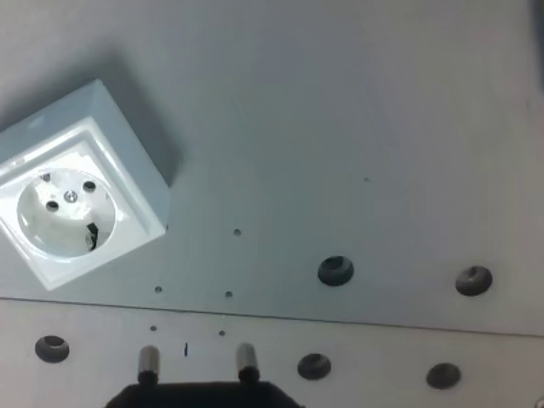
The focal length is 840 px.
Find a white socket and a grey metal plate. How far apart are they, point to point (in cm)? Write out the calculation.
White socket: pixel (68, 183), depth ≈ 35.1 cm
Grey metal plate: pixel (334, 80), depth ≈ 36.5 cm
Gap in the image plane ≈ 12.2 cm
Depth gap = 36.5 − 35.1 = 1.4 cm
Straight-line distance = √(gap in the image plane² + depth gap²) = √(12.2² + 1.4²) = 12.3 cm
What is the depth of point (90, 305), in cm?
42.0
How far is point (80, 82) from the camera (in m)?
0.363
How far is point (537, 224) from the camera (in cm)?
40.2
